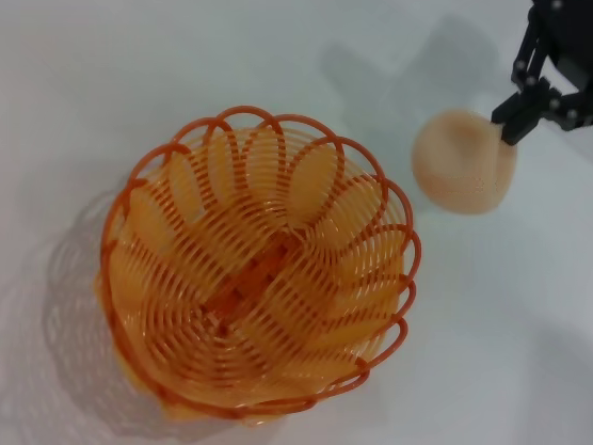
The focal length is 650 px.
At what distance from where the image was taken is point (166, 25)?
383mm

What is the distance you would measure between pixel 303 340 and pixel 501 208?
0.701ft

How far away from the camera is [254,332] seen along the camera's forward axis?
0.928ft

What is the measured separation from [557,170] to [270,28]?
245mm

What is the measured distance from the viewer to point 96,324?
26.8 cm

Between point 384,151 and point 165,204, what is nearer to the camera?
point 165,204

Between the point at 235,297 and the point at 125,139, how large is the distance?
0.333 ft

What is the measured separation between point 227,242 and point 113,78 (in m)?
0.113

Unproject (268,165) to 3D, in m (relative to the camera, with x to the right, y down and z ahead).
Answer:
(-0.014, -0.029, 0.328)

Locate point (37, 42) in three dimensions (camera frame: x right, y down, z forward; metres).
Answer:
(-0.131, -0.092, 0.332)

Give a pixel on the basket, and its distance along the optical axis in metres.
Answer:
(256, 266), 0.306 metres

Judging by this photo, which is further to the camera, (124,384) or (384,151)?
(384,151)

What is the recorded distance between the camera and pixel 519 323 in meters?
0.390

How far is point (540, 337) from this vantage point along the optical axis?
392 mm

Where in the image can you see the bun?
[462, 163]

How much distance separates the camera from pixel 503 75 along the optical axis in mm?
546

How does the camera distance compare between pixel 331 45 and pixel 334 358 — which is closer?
pixel 334 358

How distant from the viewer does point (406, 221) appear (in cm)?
33.1

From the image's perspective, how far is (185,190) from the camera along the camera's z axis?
28.9 centimetres
